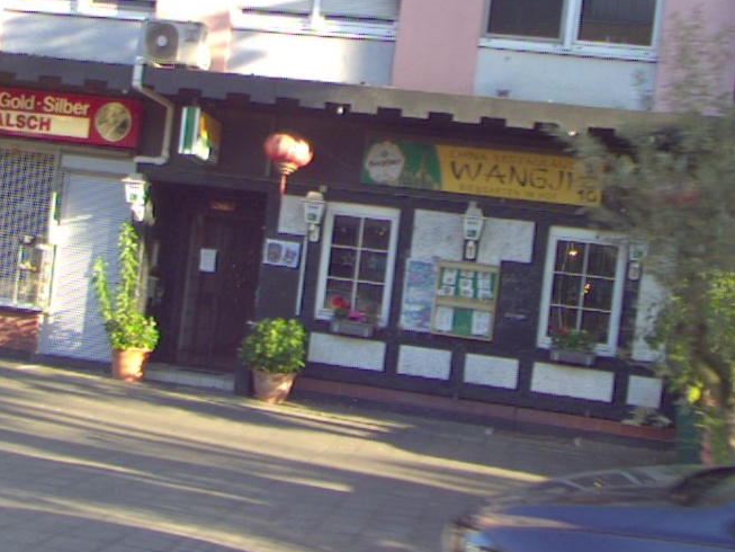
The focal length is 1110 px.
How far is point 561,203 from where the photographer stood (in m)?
14.0

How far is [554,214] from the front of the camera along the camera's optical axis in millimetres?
13971

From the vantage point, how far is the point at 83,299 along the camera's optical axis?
589 inches

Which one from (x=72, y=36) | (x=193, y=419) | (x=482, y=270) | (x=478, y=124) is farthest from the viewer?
(x=72, y=36)

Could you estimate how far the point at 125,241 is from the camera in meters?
14.2

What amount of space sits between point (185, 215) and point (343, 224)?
2.44 meters

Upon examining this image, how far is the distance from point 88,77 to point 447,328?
17.5ft

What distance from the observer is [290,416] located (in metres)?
12.9

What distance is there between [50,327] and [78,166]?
2151 mm

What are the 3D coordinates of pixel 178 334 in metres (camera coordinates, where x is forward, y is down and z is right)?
(15.63, 0.79, -2.71)

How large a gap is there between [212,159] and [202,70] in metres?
1.09

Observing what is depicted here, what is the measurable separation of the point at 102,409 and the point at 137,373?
249 centimetres

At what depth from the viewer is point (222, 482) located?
843cm

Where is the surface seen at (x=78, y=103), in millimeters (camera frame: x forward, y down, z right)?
(14718, -2213, -3875)

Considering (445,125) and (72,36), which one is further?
(72,36)

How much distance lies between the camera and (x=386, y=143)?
47.0 ft

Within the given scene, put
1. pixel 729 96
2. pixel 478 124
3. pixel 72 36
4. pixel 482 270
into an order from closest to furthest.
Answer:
pixel 729 96 < pixel 478 124 < pixel 482 270 < pixel 72 36

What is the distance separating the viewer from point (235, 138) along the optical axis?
1458 centimetres

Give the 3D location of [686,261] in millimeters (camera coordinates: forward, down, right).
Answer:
(6832, -75, 1915)

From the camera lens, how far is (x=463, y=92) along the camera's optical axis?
560 inches

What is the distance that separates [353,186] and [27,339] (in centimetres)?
492

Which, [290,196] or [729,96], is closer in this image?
[729,96]

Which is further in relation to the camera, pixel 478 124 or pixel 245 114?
pixel 245 114
